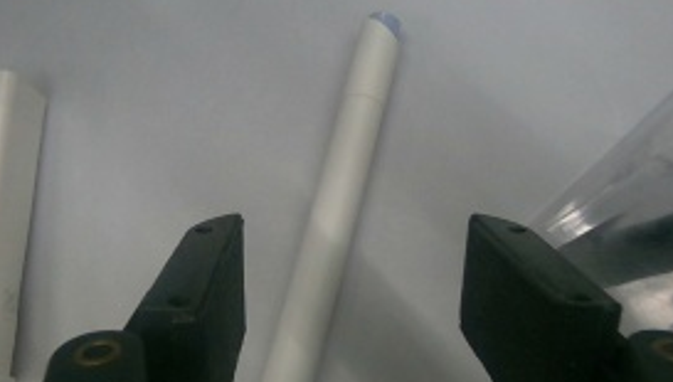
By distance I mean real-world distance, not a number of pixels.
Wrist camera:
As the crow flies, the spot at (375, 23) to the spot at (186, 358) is 12.1 cm.
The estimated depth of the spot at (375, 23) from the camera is 16.0 cm.
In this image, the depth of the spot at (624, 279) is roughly 11.7 cm.
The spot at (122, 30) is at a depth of 17.7 cm.
